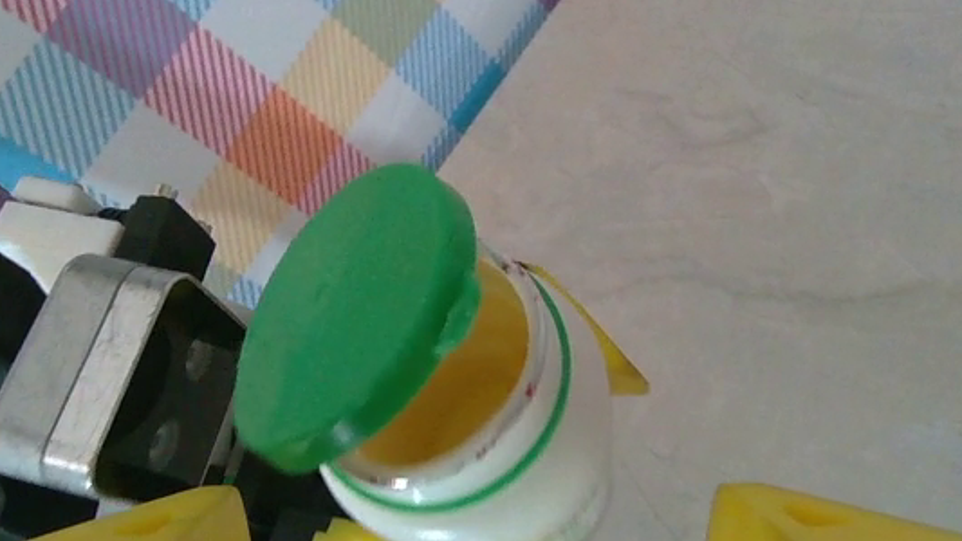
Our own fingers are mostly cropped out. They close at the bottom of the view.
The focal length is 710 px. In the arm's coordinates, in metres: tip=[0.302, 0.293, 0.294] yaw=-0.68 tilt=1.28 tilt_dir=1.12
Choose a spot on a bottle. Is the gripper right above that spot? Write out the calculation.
Bottle: pixel (506, 478)
Where the gripper would land: (481, 522)
Gap right in the image ≈ 0.001 m
Gap up in the image ≈ 0.008 m
Image right, in the arm's axes = (cos(yaw), sin(yaw)) = (cos(-0.68), sin(-0.68)) = (0.778, -0.629)
Image up, in the arm's axes = (-sin(yaw), cos(yaw)) = (0.629, 0.778)
Move = gap right · image right + gap up · image up = 0.001 · (0.778, -0.629) + 0.008 · (0.629, 0.778) = (0.006, 0.006) m
New position = tip + move = (0.302, 0.293) + (0.006, 0.006) = (0.308, 0.299) m
Distance to move = √(0.006² + 0.006²) = 0.008 m
Lined up (within 0.02 m)? 0.008 < 0.02, so yes
